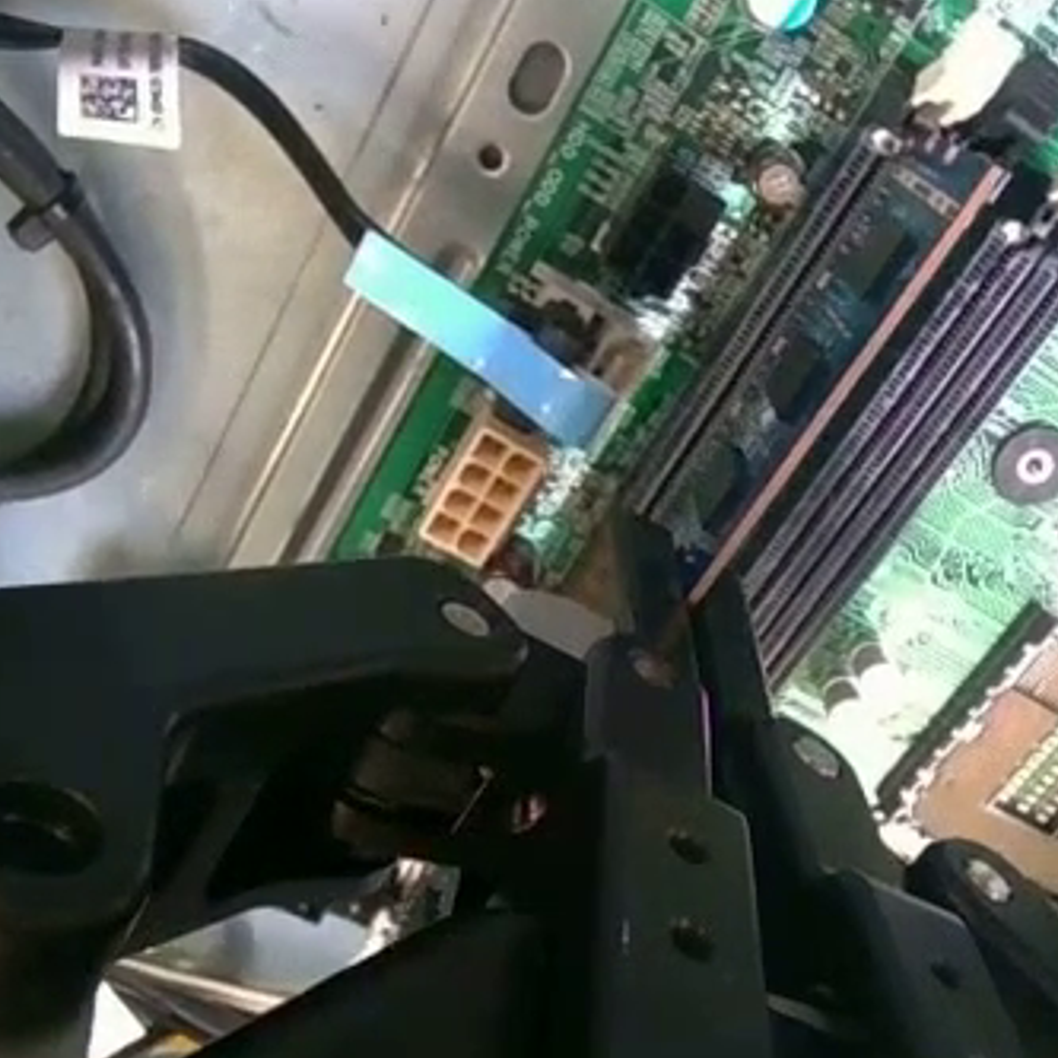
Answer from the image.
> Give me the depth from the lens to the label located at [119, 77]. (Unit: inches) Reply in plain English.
The camera is separated from the label located at [119, 77] by 5.6 in.
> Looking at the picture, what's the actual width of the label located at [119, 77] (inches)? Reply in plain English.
Measured across, the label located at [119, 77] comes to 0.5 in.
